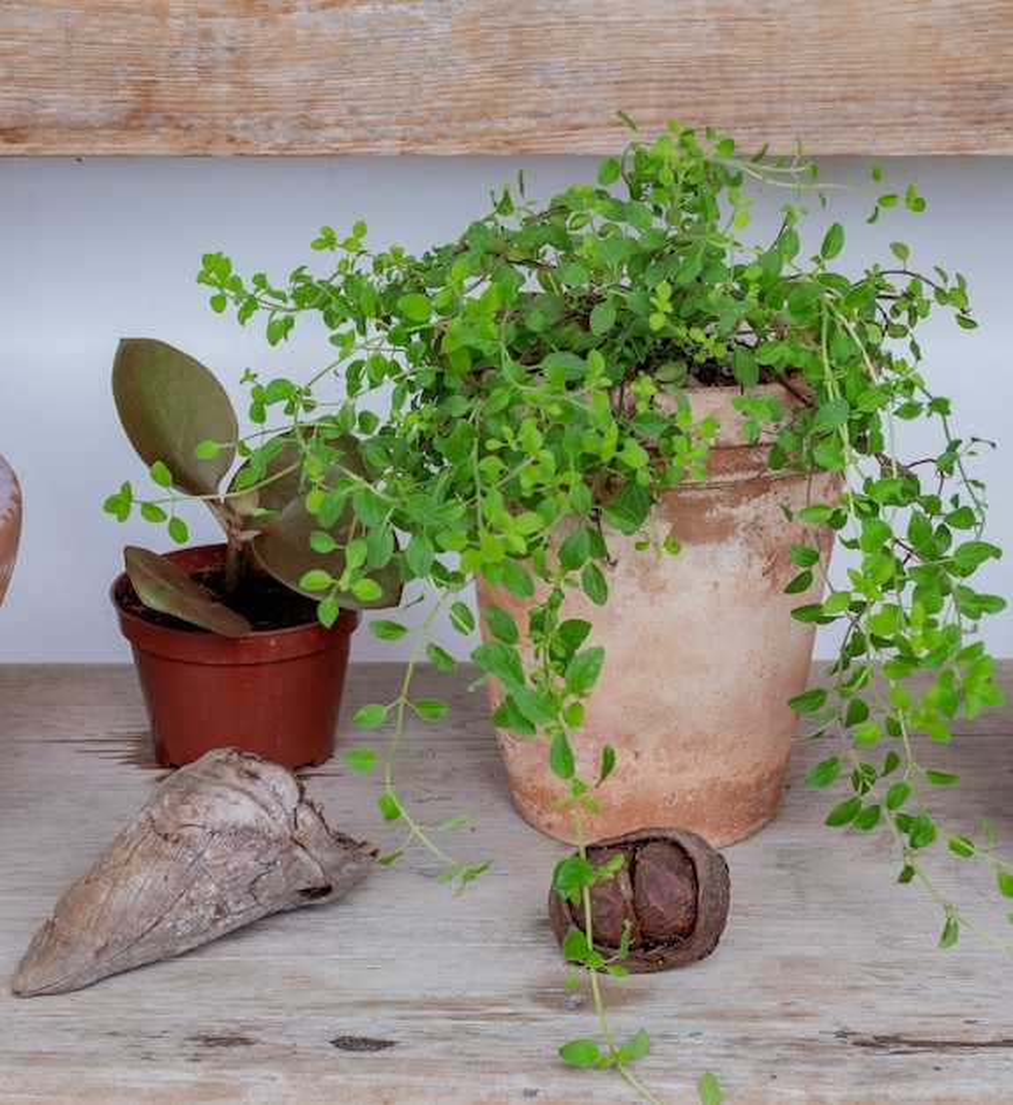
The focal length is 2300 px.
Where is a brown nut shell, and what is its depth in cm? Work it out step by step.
Location: (653, 899)
Endpoints: (551, 922), (729, 883)
Size in the image = sqrt((729 - 551)^2 + (922 - 883)^2) = 182 px
Real size: about 6.3 cm
Distance = focal length * real size / size in the image = 2300 * 6.3 / 182 = 79.6 cm
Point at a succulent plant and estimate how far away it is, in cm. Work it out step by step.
Location: (233, 493)
Endpoints: (113, 362), (336, 613)
Size in the image = sqrt((336 - 113)^2 + (613 - 362)^2) = 336 px
Real size: about 13.2 cm
Distance = focal length * real size / size in the image = 2300 * 13.2 / 336 = 90.4 cm
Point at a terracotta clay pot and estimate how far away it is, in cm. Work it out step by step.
Location: (689, 657)
Endpoints: (622, 834), (766, 445)
Size in the image = sqrt((766 - 622)^2 + (834 - 445)^2) = 415 px
Real size: about 15.3 cm
Distance = focal length * real size / size in the image = 2300 * 15.3 / 415 = 84.8 cm
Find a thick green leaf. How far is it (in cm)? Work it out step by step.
Location: (173, 412)
Endpoints: (126, 338), (219, 484)
Size in the image = sqrt((219 - 126)^2 + (484 - 338)^2) = 173 px
Real size: about 6.9 cm
Distance = focal length * real size / size in the image = 2300 * 6.9 / 173 = 91.7 cm
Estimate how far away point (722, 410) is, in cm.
80.2
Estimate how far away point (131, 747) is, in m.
0.98
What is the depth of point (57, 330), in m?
1.11
